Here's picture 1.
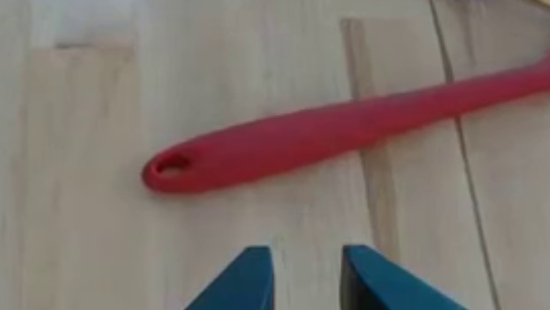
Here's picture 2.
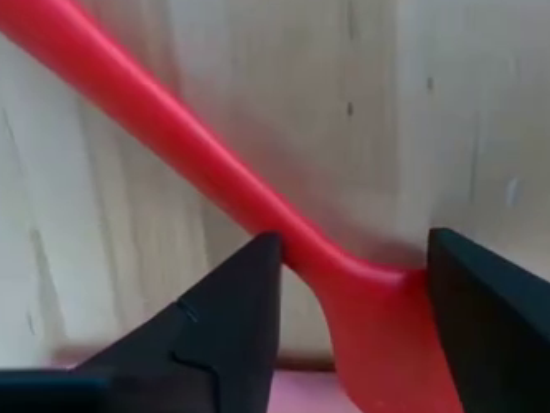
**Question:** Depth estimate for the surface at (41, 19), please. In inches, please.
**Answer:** 3.6 inches

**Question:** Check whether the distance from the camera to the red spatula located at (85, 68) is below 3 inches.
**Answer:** no

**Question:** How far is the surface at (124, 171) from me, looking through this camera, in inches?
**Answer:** 4.2 inches

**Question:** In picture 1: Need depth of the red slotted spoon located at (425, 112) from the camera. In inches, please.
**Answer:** 10.5 inches

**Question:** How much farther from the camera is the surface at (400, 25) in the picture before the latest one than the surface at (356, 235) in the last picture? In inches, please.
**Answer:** 7.7 inches

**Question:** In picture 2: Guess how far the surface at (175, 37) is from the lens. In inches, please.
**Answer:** 3.5 inches

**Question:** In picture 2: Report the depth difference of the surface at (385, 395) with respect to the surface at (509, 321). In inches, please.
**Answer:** 1.6 inches

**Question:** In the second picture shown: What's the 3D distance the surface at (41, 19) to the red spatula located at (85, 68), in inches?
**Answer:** 0.4 inches

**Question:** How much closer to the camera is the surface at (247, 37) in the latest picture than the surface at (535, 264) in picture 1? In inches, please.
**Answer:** 7.0 inches

